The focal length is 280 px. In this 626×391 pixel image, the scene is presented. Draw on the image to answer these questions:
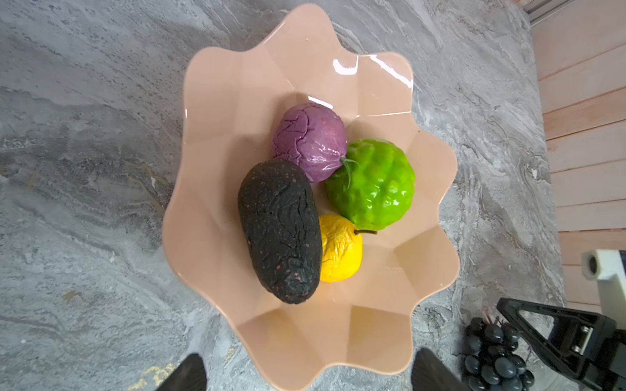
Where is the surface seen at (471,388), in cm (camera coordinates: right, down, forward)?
(18.4, 21.0, 31.9)

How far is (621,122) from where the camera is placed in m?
0.54

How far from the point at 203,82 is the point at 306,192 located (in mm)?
86

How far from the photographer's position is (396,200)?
0.706 ft

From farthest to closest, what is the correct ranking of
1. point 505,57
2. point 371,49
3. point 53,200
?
1. point 505,57
2. point 371,49
3. point 53,200

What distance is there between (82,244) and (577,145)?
80.9cm

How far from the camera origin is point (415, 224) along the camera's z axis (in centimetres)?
27.3

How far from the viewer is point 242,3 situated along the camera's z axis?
0.25m

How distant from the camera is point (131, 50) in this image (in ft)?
0.66

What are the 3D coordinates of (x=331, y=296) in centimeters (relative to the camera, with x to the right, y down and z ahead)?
(1.6, 8.0, 23.4)

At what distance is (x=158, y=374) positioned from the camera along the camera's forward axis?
0.597ft

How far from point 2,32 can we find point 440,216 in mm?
415

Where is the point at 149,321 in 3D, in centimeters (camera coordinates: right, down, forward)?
(-11.0, 8.0, 18.4)

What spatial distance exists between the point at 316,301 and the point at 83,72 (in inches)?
8.76

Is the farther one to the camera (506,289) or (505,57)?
(505,57)

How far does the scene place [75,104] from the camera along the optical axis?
0.18 m

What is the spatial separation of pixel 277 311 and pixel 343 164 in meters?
0.11

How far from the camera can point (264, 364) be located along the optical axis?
15.7 centimetres

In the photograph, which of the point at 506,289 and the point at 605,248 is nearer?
the point at 506,289

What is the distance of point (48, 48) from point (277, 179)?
165 mm

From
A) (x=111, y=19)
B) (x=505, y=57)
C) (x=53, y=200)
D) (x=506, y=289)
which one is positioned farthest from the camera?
(x=505, y=57)

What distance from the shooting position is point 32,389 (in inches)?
5.93

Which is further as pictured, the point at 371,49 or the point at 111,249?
the point at 371,49
